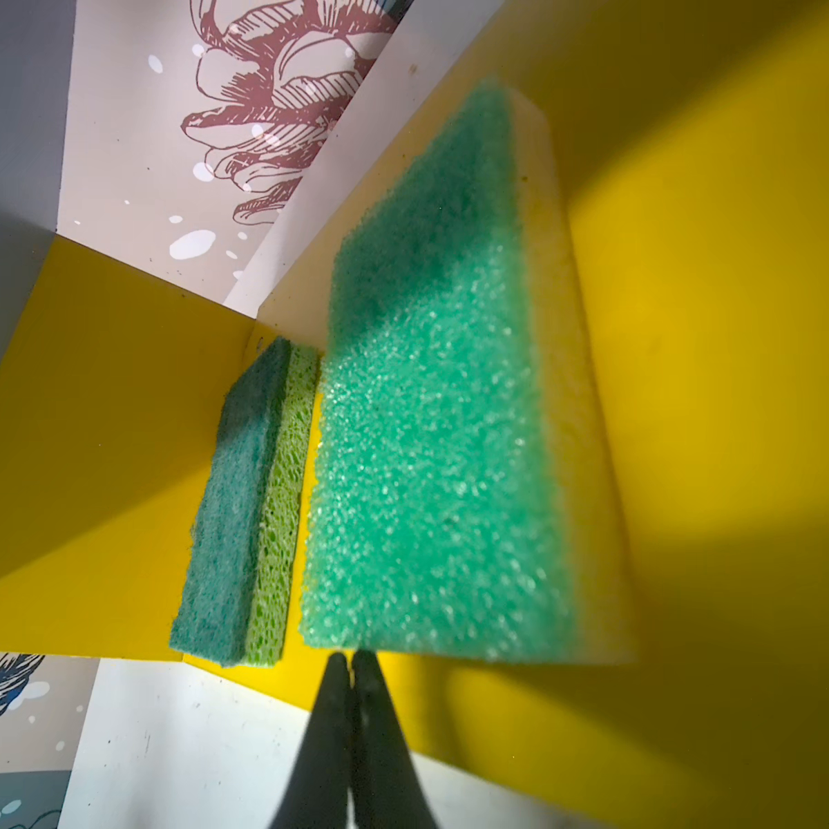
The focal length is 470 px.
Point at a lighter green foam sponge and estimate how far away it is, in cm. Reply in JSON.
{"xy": [466, 545], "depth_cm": 7.6}
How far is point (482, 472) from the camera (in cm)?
7.8
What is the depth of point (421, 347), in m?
0.101
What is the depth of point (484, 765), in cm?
8.4
